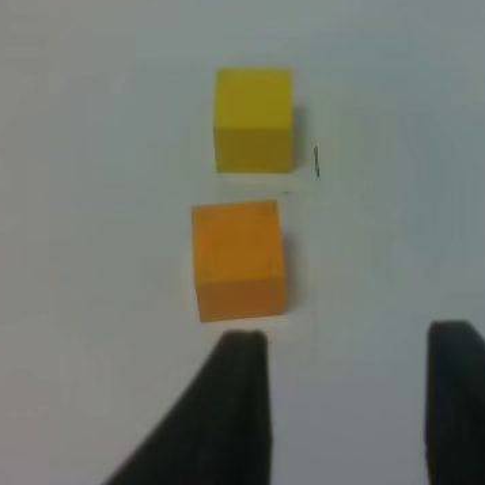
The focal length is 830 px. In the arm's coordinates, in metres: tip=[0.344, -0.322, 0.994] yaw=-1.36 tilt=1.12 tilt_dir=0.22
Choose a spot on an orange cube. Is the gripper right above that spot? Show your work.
Orange cube: pixel (238, 260)
Spot straight below the gripper: below the image
Error right in the image ≈ -0.028 m
Error up in the image ≈ 0.147 m
Image right, in the arm's axes = (cos(yaw), sin(yaw)) = (cos(-1.36), sin(-1.36)) = (0.209, -0.978)
Image up, in the arm's axes = (-sin(yaw), cos(yaw)) = (0.978, 0.209)
Move = error right * image right + error up * image up = -0.028 * (0.209, -0.978) + 0.147 * (0.978, 0.209) = (0.138, 0.058) m
Goal = tip + move = (0.344, -0.322) + (0.138, 0.058) = (0.482, -0.264) m
Length of the move = sqrt(0.138^2 + 0.058^2) = 0.150 m
Lined up (within 0.02 m)? 0.150 >= 0.02, so no
